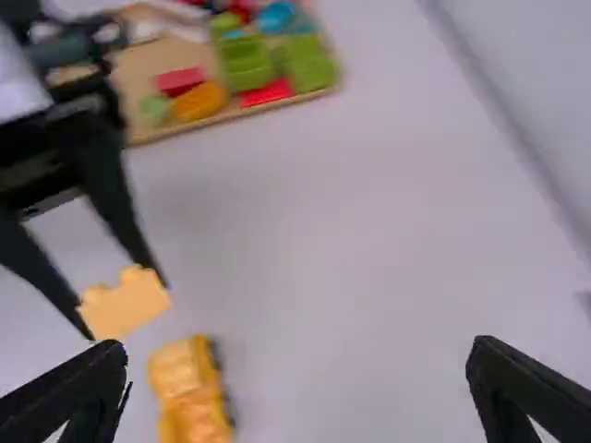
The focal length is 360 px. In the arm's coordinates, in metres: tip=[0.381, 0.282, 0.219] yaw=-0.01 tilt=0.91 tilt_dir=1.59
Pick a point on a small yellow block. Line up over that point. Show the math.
Small yellow block: at (114, 311)
Spot straight below the gripper: (315, 391)
Gap right in the image ≈ -0.081 m
Gap up in the image ≈ 0.025 m
Image right, in the arm's axes = (cos(yaw), sin(yaw)) = (cos(-0.01), sin(-0.01)) = (1.000, -0.010)
Image up, in the arm's axes = (-sin(yaw), cos(yaw)) = (0.010, 1.000)
Move = gap right * image right + gap up * image up = -0.081 * (1.000, -0.010) + 0.025 * (0.010, 1.000) = (-0.081, 0.026) m
Goal = tip + move = (0.381, 0.282) + (-0.081, 0.026) = (0.300, 0.308) m
Length of the move = sqrt((-0.081)^2 + 0.026^2) = 0.085 m
Lined up to begin with (within 0.02 m)? 0.085 >= 0.02, so no
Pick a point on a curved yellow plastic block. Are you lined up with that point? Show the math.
Curved yellow plastic block: at (208, 97)
Spot straight below the gripper: (315, 391)
Gap right in the image ≈ -0.121 m
Gap up in the image ≈ 0.331 m
Image right, in the arm's axes = (cos(yaw), sin(yaw)) = (cos(-0.01), sin(-0.01)) = (1.000, -0.010)
Image up, in the arm's axes = (-sin(yaw), cos(yaw)) = (0.010, 1.000)
Move = gap right * image right + gap up * image up = -0.121 * (1.000, -0.010) + 0.331 * (0.010, 1.000) = (-0.118, 0.332) m
Goal = tip + move = (0.381, 0.282) + (-0.118, 0.332) = (0.263, 0.614) m
Length of the move = sqrt((-0.118)^2 + 0.332^2) = 0.352 m
Lined up (within 0.02 m)? 0.352 >= 0.02, so no
